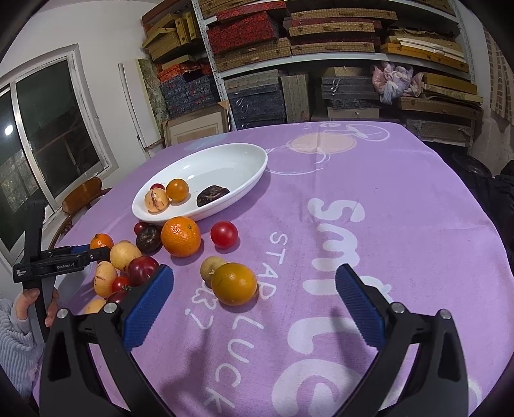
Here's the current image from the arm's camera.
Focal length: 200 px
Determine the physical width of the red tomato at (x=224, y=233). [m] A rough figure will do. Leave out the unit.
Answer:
0.03
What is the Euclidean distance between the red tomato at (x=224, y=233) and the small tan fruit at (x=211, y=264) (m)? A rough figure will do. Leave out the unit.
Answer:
0.04
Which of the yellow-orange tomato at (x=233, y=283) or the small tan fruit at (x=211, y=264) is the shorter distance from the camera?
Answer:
yellow-orange tomato
